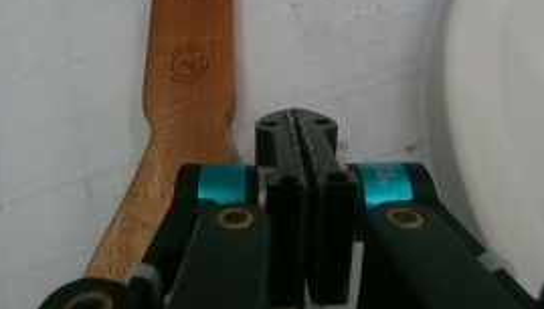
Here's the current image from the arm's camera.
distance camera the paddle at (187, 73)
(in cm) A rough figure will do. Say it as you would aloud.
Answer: eleven centimetres
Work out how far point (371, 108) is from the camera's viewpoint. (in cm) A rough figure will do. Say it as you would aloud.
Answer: twelve centimetres
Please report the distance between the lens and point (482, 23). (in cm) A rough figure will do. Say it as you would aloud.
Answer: eleven centimetres
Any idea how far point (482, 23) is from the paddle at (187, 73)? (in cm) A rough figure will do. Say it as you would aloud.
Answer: eight centimetres
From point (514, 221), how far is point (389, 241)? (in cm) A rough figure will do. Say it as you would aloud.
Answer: four centimetres
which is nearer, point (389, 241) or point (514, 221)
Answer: point (389, 241)
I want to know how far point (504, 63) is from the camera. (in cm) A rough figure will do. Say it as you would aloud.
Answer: eleven centimetres
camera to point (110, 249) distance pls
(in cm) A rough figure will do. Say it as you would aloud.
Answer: nine centimetres
